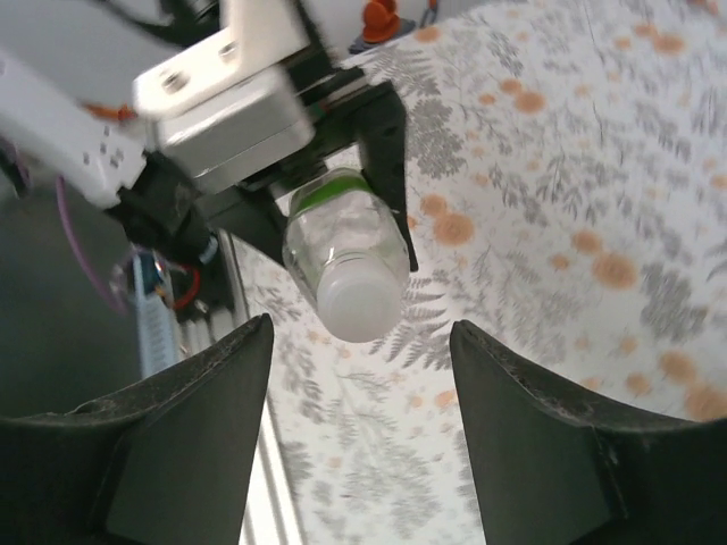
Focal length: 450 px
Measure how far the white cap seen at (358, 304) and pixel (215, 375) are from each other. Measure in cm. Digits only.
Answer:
8
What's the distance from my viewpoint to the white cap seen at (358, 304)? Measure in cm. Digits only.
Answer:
17
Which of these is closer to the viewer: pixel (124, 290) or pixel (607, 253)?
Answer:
pixel (607, 253)
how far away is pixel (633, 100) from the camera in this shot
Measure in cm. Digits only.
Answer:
56
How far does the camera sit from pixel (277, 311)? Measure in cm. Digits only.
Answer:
51
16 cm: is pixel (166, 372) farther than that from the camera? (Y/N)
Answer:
N.
